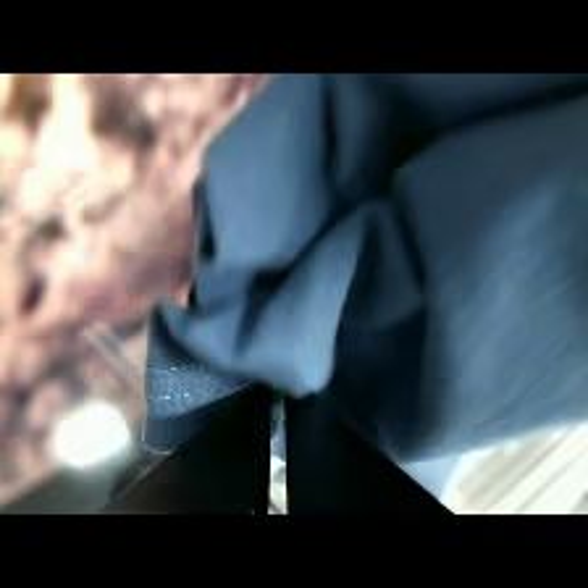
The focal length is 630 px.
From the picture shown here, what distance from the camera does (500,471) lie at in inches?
11.93

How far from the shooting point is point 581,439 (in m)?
0.344

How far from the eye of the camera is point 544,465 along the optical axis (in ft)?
1.073

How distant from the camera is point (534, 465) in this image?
32.2 cm
